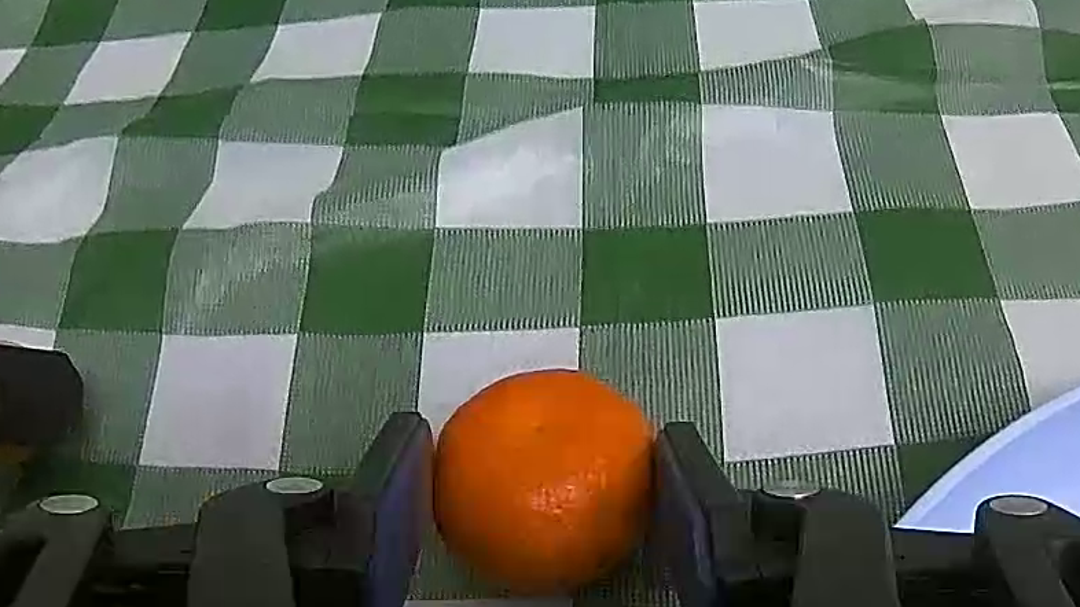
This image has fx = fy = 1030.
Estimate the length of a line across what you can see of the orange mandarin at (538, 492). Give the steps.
True size ≈ 3.3 cm
Endpoints: (528, 594), (552, 370)
Size in pixels = √((552 − 528)² + (594 − 370)²) = 225 px
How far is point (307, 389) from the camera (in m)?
0.209
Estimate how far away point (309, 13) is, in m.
0.298
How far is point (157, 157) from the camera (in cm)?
25.2
